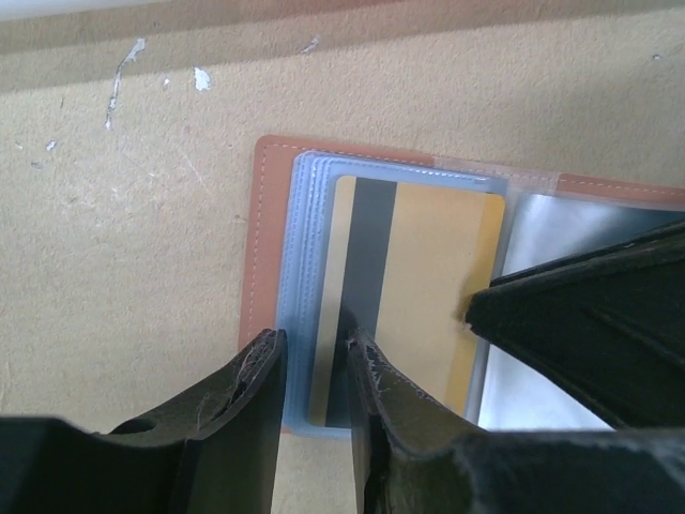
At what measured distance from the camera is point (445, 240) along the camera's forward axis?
15.2cm

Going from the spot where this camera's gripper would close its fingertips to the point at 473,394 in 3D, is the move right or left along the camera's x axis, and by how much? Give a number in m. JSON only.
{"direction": "right", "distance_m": 0.057}

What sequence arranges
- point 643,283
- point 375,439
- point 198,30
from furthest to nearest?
1. point 198,30
2. point 643,283
3. point 375,439

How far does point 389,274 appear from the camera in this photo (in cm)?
15.4

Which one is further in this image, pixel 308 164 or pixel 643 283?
pixel 308 164

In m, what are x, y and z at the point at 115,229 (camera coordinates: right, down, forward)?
(-0.076, -0.009, 0.153)

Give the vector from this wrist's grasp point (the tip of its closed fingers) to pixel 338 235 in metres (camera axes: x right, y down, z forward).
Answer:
(0.007, -0.034, 0.003)

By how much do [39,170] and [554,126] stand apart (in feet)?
0.567

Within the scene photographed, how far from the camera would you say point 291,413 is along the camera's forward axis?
16.4cm

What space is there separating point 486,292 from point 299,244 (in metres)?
0.062

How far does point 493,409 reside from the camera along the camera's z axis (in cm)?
17.1

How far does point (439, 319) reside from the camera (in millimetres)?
158

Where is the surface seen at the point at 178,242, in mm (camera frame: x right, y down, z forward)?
(-56, -5, 155)

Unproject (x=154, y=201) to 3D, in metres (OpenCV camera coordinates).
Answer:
(-0.063, -0.018, 0.153)

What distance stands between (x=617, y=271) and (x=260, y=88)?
0.117m

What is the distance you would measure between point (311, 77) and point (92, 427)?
146mm

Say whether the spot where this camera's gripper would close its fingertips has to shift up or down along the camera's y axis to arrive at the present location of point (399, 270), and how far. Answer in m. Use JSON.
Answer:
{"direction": "up", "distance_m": 0.022}

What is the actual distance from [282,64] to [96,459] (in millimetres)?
136

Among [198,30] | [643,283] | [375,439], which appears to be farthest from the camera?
[198,30]

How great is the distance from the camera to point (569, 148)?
6.28 inches

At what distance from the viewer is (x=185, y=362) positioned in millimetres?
163

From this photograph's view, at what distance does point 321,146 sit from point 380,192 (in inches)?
1.00

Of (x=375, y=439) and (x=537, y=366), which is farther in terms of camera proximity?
(x=537, y=366)

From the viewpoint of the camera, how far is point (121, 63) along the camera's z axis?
0.474 ft

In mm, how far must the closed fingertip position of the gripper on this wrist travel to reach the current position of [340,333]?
12

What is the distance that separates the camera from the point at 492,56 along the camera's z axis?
152mm
